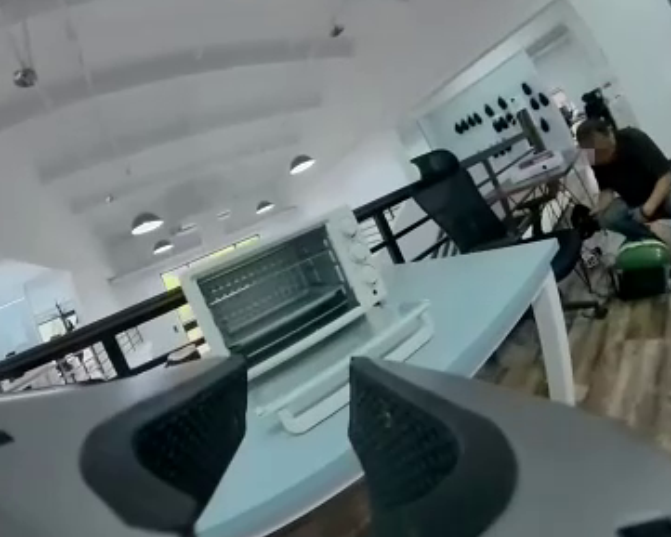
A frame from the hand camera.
> What is the depth value of the spot at 276,407?
About 0.35 m.
> Which of the spot at 411,288 or the spot at 127,149 is the shorter distance from the camera?
The spot at 411,288.
> For my depth test, please say which of the spot at 223,422 and the spot at 90,90 is the farther object.
The spot at 90,90.
> the depth at the spot at 134,86?
About 2.45 m.
> Can you measure the spot at 223,422 to the spot at 127,149?
About 4.77 m.
> Calculate the distance from the spot at 411,288 to the spot at 75,119.
About 4.16 m.
> If I'm looking through this camera, how far away is the spot at 75,119?
About 2.27 m.
